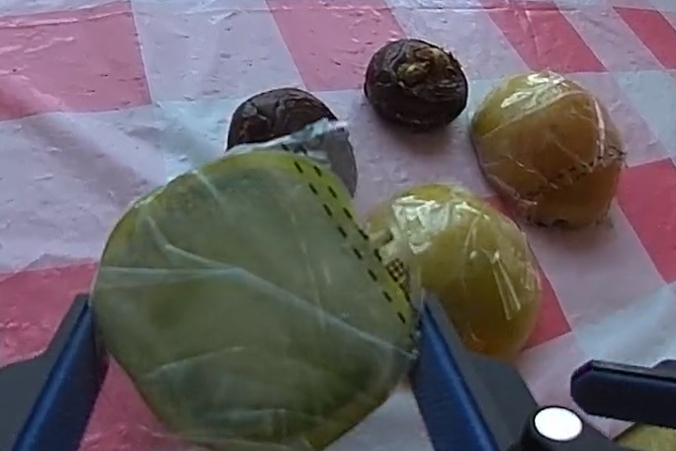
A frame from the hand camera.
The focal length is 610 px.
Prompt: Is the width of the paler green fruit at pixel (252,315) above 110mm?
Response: No.

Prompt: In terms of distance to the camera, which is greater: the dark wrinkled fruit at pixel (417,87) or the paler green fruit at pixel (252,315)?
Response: The dark wrinkled fruit.

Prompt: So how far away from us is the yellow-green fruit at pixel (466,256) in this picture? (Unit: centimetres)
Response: 15.2cm.

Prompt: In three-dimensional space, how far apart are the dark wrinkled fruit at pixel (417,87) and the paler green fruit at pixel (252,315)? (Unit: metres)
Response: 0.125m.

